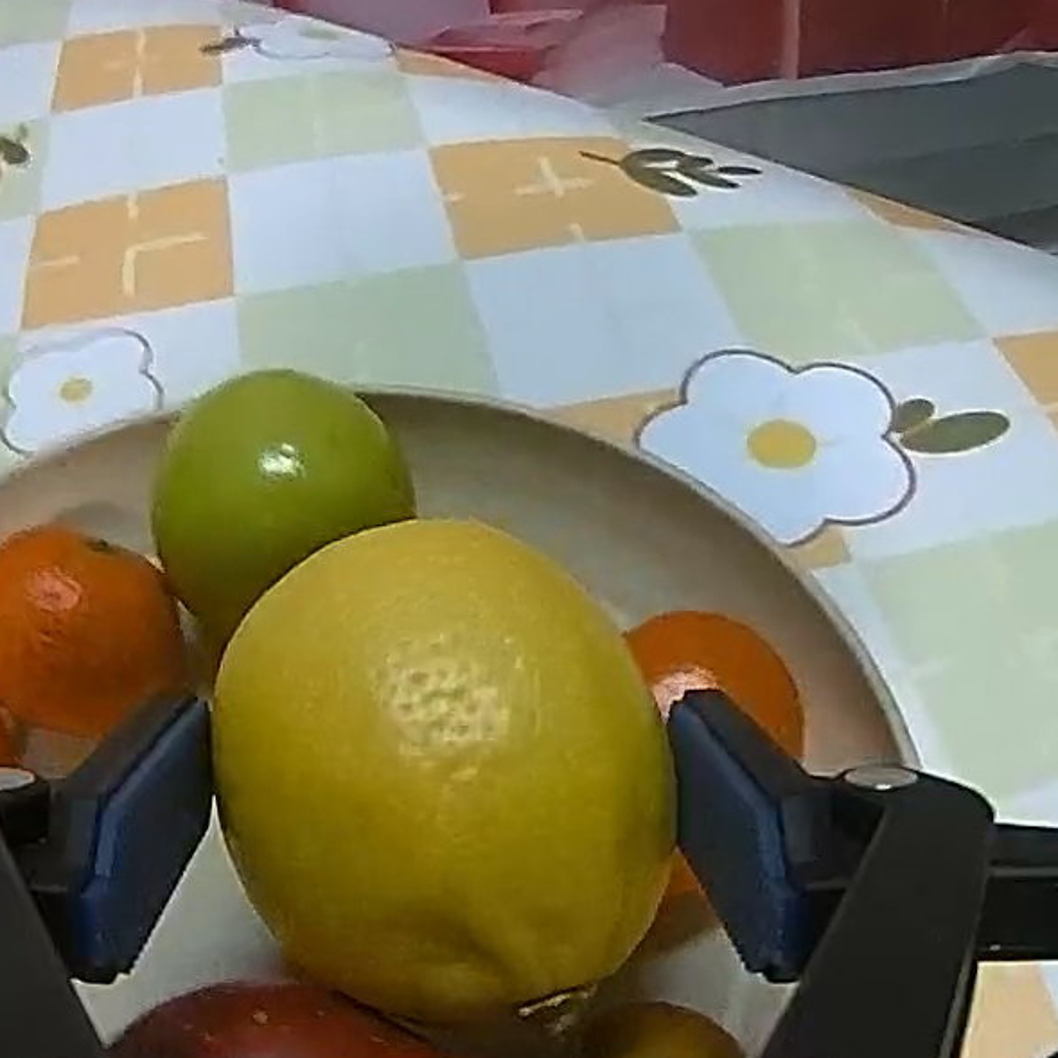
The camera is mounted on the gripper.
### I'm about to grab the lemon at pixel <435, 730>. How wide is it, in inches? Number only.
1.8

### hey which is further back, the plate at pixel <624, 529> or the lemon at pixel <435, 730>
plate

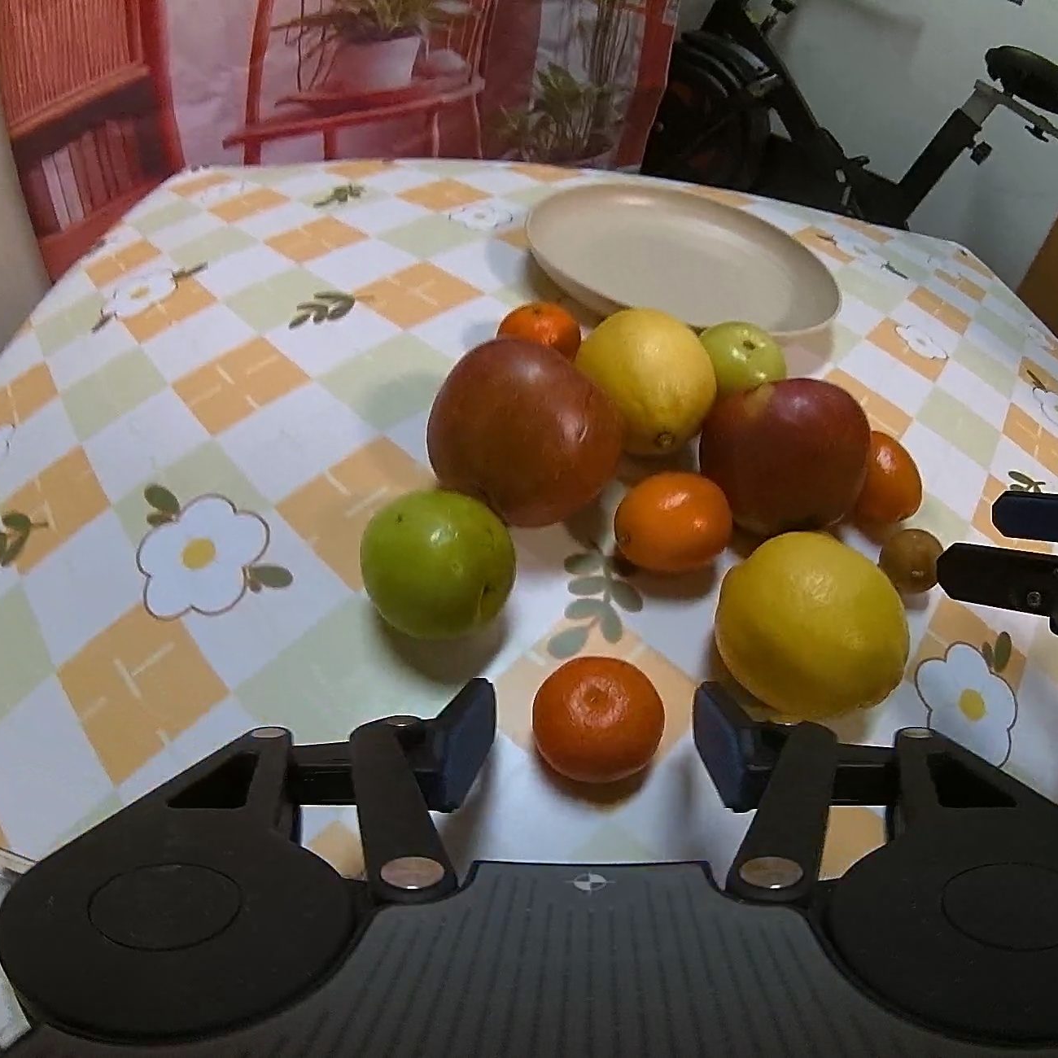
### I'm about to grab the green apple at pixel <438, 560>. How wide is it, in inches? Number only.
1.8

